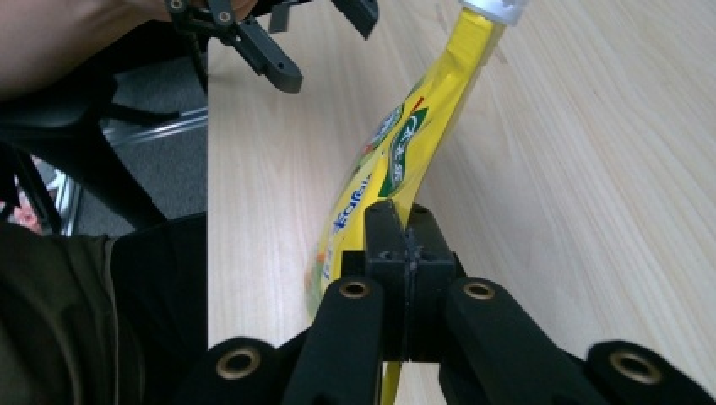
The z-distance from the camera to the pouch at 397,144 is 11.4 centimetres.
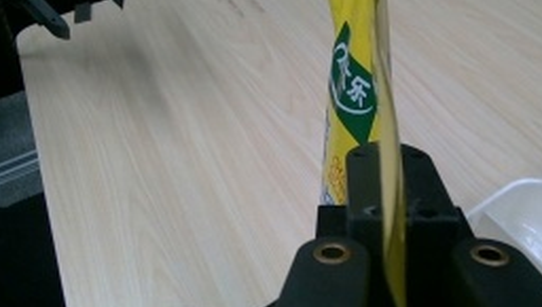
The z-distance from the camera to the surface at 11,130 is 153.0 centimetres.
